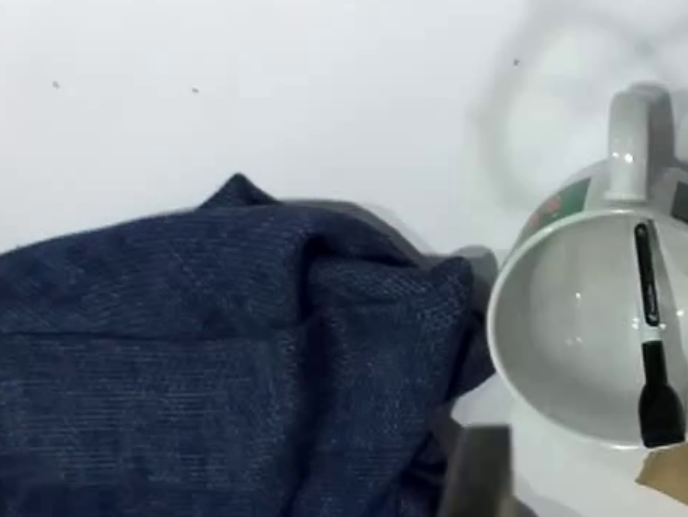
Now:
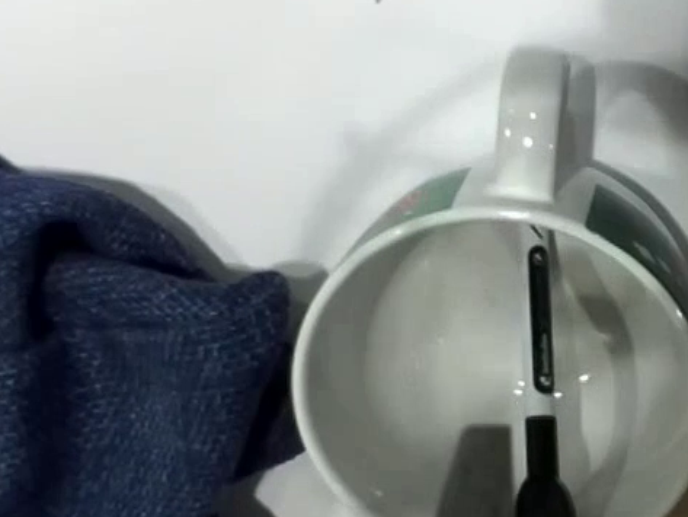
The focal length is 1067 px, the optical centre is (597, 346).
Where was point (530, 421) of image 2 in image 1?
[644, 345]
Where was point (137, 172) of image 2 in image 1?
[359, 196]
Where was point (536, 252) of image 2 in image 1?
[639, 228]
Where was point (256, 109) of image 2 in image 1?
[435, 144]
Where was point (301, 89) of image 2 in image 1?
[466, 128]
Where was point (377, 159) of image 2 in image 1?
[521, 171]
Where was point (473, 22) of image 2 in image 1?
[582, 71]
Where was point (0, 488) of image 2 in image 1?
[291, 419]
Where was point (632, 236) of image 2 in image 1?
out of view
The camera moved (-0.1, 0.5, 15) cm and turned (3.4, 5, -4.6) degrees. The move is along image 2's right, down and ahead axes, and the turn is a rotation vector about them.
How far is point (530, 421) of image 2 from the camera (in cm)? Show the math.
Match in image 1: (644, 345)
Lens distortion: small
Without the rotation = (644, 345) rotated by (-3.4, -5, 4.6) degrees = (548, 408)
Shift in x = 548 - 530 = 18 px
Pixels from centre = 548 - 597 = -49 px
Depth = (focal length × move right - pixels from centre × move ahead) / shift = (1067 × (-0.1) - (-49) × 15) / 18 = (-106.7 - (-735)) / 18 = 628.3 / 18 = 34.9 cm
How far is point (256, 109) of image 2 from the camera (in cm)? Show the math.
Match in image 1: (435, 144)
Lens distortion: small
Without the rotation = (435, 144) rotated by (-3.4, -5, 4.6) degrees = (355, 190)
Shift in x = 355 - 256 = 99 px
Pixels from centre = 355 - 597 = -242 px
Depth = (focal length × move right - pixels from centre × move ahead) / shift = (1067 × (-0.1) - (-242) × 15) / 99 = (-106.7 - (-3630)) / 99 = 3523.3 / 99 = 35.6 cm
